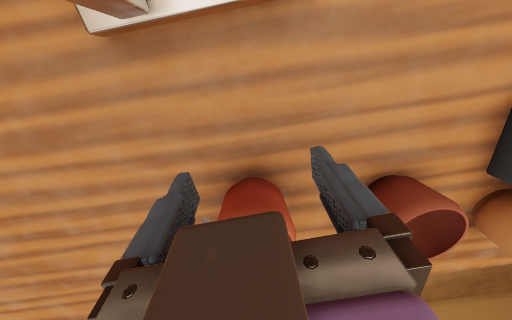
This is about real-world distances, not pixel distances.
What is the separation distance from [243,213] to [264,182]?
0.065m

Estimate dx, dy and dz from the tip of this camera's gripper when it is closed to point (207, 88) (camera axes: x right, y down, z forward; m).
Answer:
(-0.052, -0.093, 0.064)

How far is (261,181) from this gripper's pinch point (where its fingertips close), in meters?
0.097

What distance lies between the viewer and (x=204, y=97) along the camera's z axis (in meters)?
0.226

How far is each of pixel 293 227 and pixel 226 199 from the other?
0.281ft

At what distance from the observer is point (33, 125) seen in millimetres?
234

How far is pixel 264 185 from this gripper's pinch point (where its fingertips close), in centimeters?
9.0

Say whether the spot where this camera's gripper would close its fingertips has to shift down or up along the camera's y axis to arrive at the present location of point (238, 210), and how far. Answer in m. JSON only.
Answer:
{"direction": "down", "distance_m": 0.040}

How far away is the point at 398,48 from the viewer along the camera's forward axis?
0.210 meters

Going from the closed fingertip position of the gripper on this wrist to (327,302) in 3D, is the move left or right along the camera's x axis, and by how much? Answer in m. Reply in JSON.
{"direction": "right", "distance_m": 0.023}

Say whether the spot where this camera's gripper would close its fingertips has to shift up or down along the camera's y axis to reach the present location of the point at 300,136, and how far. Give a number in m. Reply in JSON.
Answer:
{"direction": "up", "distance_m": 0.042}

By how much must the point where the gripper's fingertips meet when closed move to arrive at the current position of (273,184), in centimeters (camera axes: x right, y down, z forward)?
(2.7, 2.1, 10.4)

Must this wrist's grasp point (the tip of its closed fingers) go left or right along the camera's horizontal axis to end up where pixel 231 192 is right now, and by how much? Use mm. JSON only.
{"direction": "left", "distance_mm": 27}

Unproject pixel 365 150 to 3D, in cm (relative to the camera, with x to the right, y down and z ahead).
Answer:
(14.7, -1.3, 26.3)

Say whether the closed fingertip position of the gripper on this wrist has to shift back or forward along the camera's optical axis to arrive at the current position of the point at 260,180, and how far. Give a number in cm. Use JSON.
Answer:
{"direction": "forward", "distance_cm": 9.7}

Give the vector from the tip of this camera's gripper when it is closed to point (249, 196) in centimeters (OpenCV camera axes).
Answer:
(-0.4, 2.9, 6.1)

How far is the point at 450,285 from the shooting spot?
174.9 cm

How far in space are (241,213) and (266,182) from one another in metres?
0.069

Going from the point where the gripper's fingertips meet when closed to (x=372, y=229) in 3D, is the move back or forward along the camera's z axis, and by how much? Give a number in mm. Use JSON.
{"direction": "back", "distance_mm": 90}

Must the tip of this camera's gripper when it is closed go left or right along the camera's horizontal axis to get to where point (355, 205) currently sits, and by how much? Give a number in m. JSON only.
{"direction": "right", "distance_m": 0.050}
